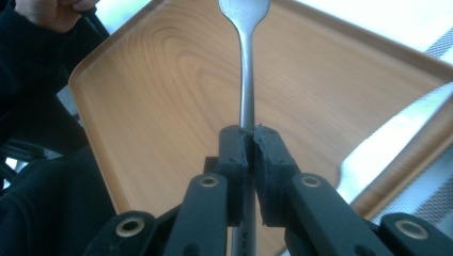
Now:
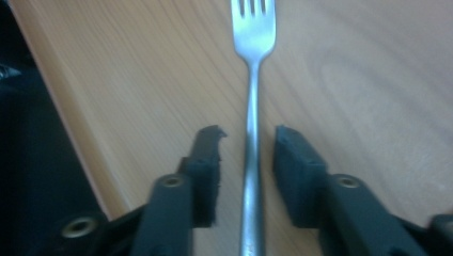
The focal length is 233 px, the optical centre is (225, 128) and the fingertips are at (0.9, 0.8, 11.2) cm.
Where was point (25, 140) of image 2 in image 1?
[70, 194]
